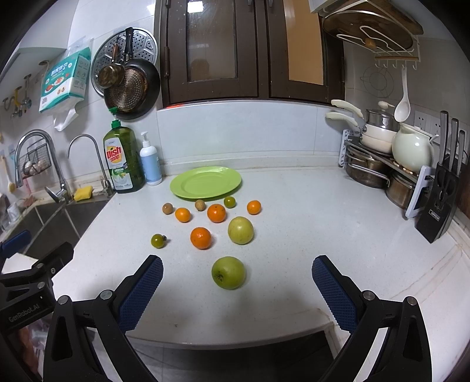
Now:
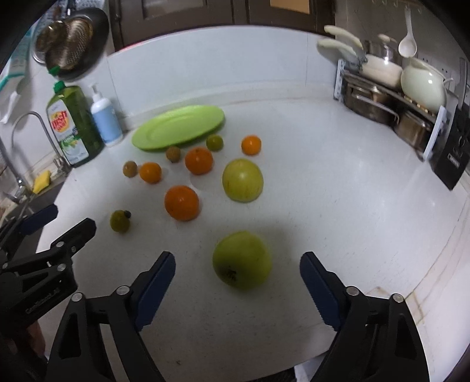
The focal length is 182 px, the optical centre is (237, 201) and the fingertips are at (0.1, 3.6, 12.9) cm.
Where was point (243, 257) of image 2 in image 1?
[227, 267]
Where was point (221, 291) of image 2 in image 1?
[213, 289]
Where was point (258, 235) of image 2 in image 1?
[243, 264]
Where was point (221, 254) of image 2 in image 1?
[216, 265]
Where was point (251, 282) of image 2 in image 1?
[230, 283]
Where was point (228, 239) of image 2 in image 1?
[222, 258]
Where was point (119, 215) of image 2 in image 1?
[158, 237]
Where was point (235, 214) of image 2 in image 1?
[232, 250]
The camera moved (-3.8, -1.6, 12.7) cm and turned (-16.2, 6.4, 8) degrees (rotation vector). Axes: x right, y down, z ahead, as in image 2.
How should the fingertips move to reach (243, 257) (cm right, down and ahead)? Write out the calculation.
Match in image 1: (227, 267)
Lens distortion: too large to triangulate
Estimated depth ≈ 12.7 cm
Right of the camera = (x - centre x) * depth / focal length = (243 - 237) * 12.7 / 182 = 0.4 cm
Down from the camera = (y - centre y) * depth / focal length = (257 - 201) * 12.7 / 182 = 3.9 cm
From the fingertips = (right, down, depth) - fingertips = (0.4, 3.9, 12.7) - (0.1, 3.6, 12.9) = (0.3, 0.3, -0.2) cm
Between the fingers? yes
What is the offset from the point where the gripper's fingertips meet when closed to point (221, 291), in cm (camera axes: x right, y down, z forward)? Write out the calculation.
Match in image 1: (213, 289)
Lens distortion: too large to triangulate
Estimated depth ≈ 15.1 cm
Right of the camera ≈ -1.5 cm
Down from the camera ≈ 8.2 cm
From the fingertips = (right, down, depth) - fingertips = (-1.5, 8.2, 15.1) - (0.1, 3.6, 12.9) = (-1.6, 4.6, 2.2) cm
Between the fingers? no
